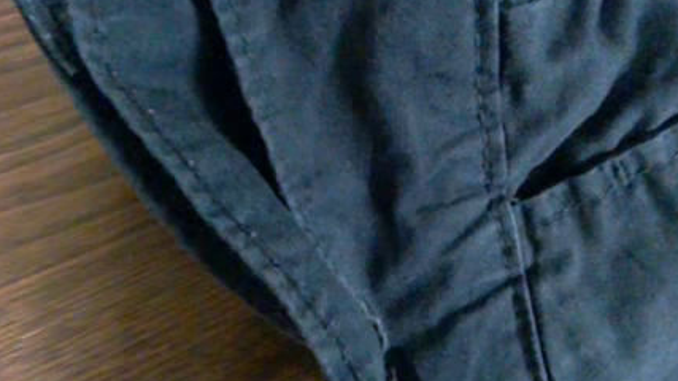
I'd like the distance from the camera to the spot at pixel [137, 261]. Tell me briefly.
About 4.2 in.
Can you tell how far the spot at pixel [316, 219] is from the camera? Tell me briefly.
4.3 in, roughly.
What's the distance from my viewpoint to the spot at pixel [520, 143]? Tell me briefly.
Roughly 4.7 in from the viewpoint.
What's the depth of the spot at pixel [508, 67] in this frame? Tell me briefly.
4.7 in or so.
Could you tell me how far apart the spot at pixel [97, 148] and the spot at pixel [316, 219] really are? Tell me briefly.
Roughly 1.8 in.
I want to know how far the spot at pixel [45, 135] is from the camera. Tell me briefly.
4.2 in from the camera.
